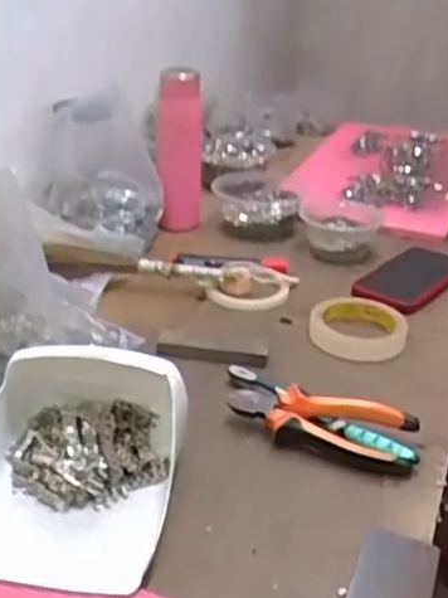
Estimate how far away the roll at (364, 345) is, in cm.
78.4
